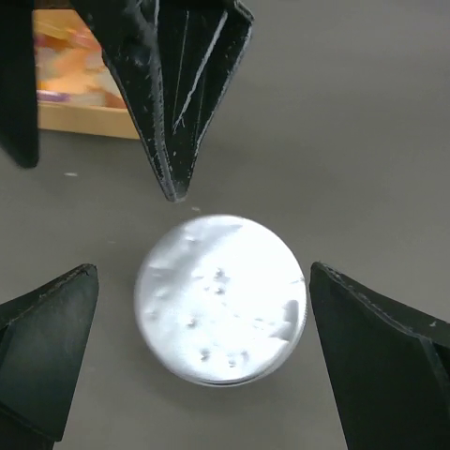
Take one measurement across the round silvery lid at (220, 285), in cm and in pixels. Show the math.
True span ≈ 8.2 cm
Endpoints: (220, 216), (220, 385)
Span in the image = 385 - 216 = 169 px
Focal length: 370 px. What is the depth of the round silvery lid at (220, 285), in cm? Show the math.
Distance = focal length · true span / span in the image = 370 · 8.2 / 169 = 18.0 cm
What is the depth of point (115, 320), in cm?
24.7
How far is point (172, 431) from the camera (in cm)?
21.9
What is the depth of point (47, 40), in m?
0.32
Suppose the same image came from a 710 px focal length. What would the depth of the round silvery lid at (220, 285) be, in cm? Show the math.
Distance = focal length · true span / span in the image = 710 · 8.2 / 169 = 34.4 cm
